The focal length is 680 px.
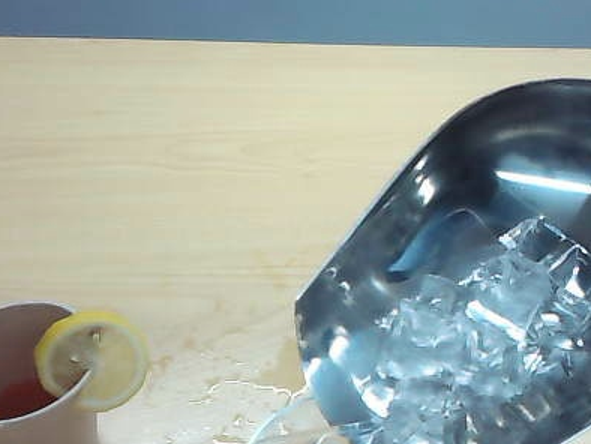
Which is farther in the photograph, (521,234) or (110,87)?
(110,87)

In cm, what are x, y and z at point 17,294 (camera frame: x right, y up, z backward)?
(-19.3, -5.2, -50.6)

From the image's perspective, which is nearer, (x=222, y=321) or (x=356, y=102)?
(x=222, y=321)

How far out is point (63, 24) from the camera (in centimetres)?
182.2

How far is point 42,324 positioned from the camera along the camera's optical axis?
15.27 inches

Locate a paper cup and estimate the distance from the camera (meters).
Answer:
(17, 398), 0.409 meters

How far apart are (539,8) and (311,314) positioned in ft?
6.847

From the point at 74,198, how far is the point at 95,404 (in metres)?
0.263

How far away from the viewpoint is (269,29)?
1.922 metres

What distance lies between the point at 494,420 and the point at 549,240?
0.077 metres

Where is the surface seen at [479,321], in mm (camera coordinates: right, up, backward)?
(63, -34, -227)

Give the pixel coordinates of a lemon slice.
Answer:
[93, 359]

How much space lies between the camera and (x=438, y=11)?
1.993 metres

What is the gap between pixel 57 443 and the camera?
364 mm

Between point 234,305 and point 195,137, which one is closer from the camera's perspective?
point 234,305

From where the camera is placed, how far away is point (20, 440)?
13.67 inches

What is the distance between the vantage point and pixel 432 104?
2.419 feet

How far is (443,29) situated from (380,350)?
1.960 meters

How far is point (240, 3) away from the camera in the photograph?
185.7 centimetres
